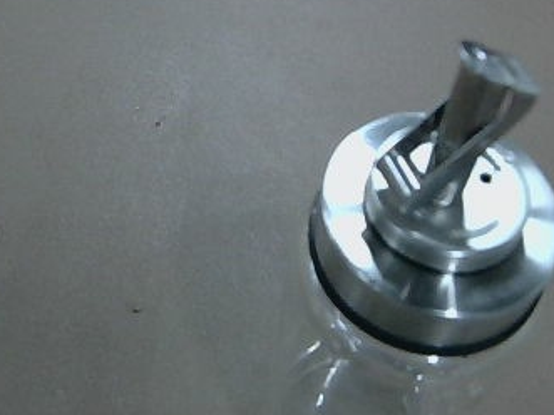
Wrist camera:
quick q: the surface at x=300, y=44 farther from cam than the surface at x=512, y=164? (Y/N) Y.
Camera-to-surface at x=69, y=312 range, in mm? 315 millimeters.
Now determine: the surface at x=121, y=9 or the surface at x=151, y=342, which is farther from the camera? The surface at x=121, y=9.
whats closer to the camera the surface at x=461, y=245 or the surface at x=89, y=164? The surface at x=461, y=245.
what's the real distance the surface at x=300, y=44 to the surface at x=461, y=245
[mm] 275 millimeters.
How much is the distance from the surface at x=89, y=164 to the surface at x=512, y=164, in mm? 236 millimeters.
